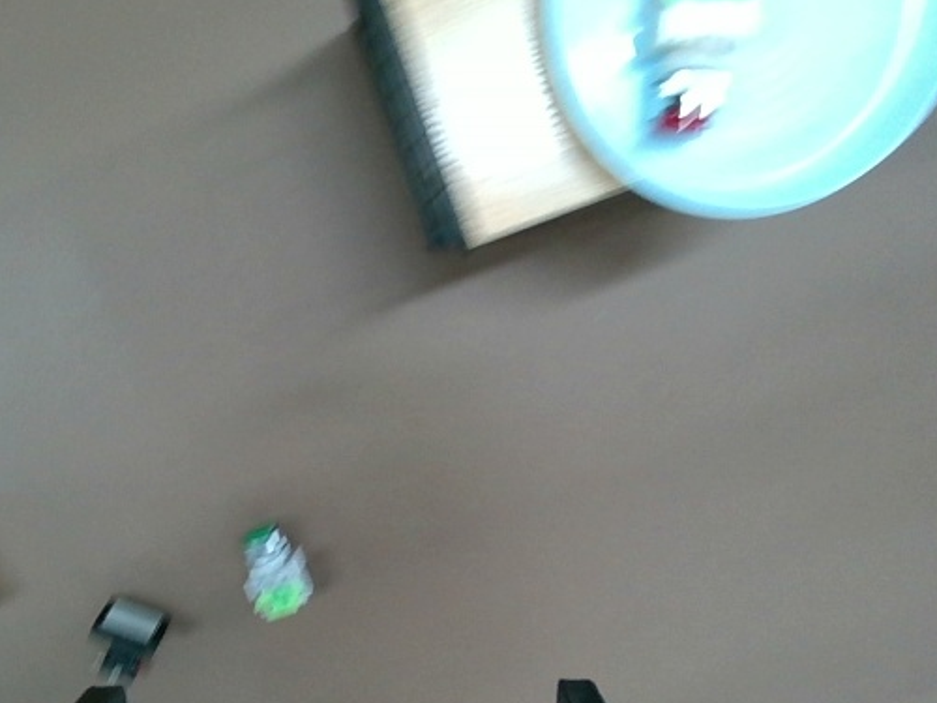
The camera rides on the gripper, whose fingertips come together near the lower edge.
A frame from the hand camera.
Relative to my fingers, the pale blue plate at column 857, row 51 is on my right.
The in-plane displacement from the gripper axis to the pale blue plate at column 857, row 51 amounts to 0.222 m to the right and 0.218 m up.
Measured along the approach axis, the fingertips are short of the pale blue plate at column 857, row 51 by 0.186 m.
